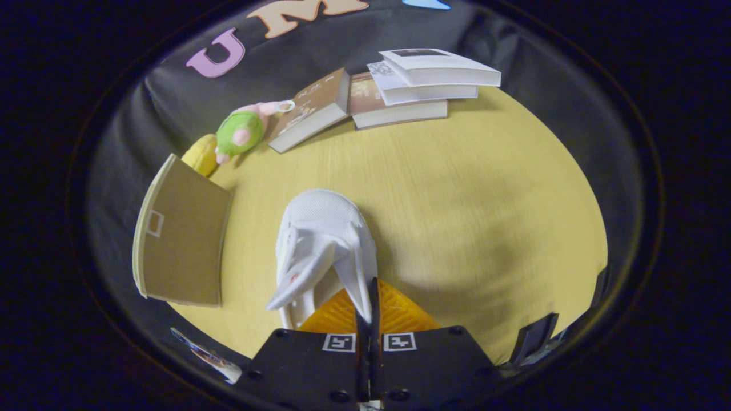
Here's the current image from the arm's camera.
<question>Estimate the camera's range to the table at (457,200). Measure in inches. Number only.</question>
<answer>8.1</answer>
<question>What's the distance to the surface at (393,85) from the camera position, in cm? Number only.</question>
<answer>23.1</answer>
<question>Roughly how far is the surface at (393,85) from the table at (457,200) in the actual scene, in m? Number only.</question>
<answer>0.227</answer>
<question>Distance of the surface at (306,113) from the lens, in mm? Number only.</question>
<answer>266</answer>
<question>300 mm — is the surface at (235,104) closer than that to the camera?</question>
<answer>no</answer>
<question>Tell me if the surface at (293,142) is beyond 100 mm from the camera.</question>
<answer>yes</answer>
